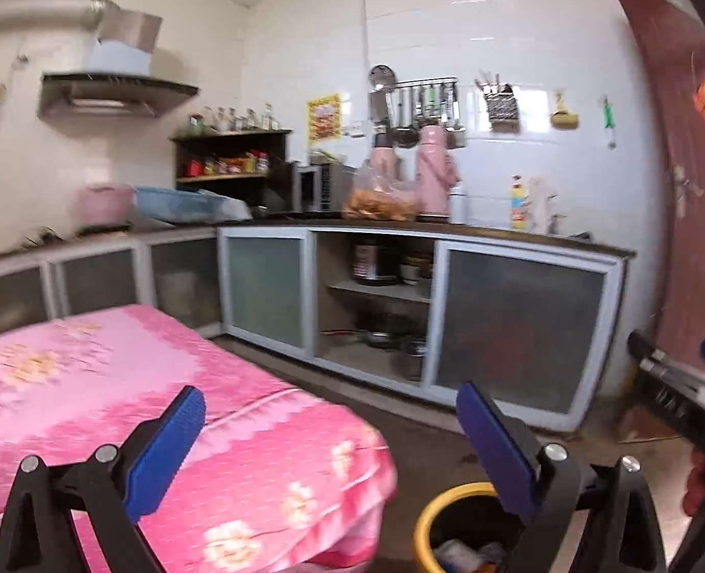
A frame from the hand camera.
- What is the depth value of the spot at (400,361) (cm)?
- approx. 125.3 centimetres
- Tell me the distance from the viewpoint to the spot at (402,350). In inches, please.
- approx. 50.0 inches
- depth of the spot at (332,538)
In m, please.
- approx. 0.295 metres
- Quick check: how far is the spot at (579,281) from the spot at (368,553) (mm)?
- approx. 888 millimetres
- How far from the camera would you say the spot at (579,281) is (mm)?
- approx. 769 millimetres
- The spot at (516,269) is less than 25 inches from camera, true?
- no
